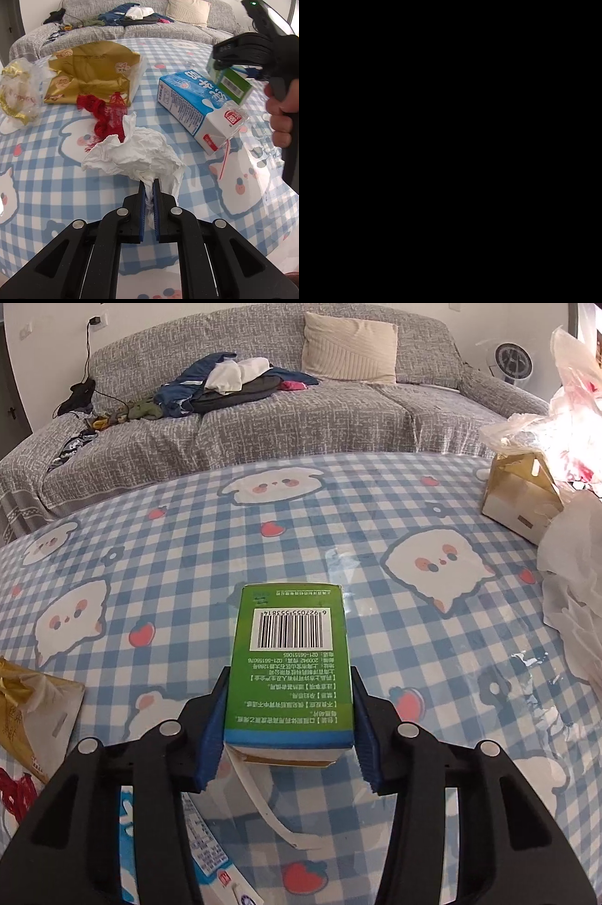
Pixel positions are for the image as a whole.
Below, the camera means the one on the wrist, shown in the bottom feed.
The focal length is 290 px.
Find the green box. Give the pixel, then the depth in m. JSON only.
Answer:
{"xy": [289, 674], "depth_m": 0.105}

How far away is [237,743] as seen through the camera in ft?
0.297

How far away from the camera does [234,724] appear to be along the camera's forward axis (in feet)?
0.308

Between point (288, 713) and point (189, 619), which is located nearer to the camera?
point (288, 713)

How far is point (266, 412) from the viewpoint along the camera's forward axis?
0.677m

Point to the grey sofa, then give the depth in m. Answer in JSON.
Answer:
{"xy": [285, 419], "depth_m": 0.692}

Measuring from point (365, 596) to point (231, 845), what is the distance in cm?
18.5

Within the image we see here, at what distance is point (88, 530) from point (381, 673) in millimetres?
365

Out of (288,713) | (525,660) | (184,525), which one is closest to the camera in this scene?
(288,713)

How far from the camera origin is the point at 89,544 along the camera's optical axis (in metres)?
0.265

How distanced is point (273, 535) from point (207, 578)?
71 mm

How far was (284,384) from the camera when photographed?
802 mm

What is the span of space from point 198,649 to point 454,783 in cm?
16.7

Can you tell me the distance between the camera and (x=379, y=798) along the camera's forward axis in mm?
124

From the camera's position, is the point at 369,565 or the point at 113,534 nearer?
the point at 369,565

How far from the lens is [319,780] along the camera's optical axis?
0.435 feet

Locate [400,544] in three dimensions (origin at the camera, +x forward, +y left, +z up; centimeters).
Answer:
(23.8, -8.9, 5.3)

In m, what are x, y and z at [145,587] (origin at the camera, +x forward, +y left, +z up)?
(0.218, 0.132, 0.014)

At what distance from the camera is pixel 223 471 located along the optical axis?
1.087 feet
